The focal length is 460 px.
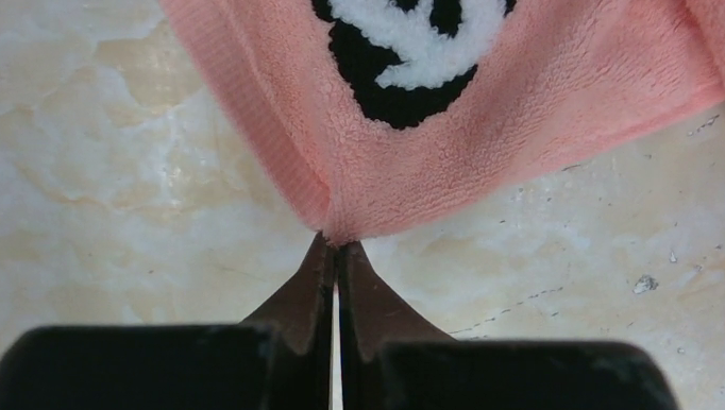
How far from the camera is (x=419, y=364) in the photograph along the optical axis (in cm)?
3.3

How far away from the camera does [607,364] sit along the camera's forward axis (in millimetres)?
34

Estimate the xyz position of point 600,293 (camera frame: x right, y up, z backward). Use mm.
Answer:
(94, -35, -189)

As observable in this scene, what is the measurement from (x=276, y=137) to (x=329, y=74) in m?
0.027

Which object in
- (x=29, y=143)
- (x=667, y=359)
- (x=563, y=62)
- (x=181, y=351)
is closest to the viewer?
(x=181, y=351)

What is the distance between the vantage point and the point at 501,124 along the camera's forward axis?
0.144 m

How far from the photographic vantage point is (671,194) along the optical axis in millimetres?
172

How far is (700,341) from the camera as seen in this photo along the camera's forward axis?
19.9cm

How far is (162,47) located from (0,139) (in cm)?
7.3

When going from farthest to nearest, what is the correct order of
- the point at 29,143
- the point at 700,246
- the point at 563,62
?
1. the point at 700,246
2. the point at 29,143
3. the point at 563,62

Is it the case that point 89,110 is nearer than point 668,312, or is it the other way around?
point 89,110

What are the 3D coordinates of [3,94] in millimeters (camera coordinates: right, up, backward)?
(-128, 39, -153)

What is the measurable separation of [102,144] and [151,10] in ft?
0.172

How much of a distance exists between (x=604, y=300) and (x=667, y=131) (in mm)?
70

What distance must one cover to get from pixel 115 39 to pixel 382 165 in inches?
3.90

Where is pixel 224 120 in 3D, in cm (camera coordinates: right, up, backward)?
(-4.9, 3.0, -15.9)

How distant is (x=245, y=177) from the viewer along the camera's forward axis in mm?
167

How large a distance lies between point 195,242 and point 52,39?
0.284 ft

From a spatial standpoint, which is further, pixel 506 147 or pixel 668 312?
pixel 668 312

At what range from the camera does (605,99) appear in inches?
5.84

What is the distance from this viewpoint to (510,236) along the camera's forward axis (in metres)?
0.178

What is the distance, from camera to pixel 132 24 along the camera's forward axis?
0.146 m

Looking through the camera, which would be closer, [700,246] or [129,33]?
[129,33]
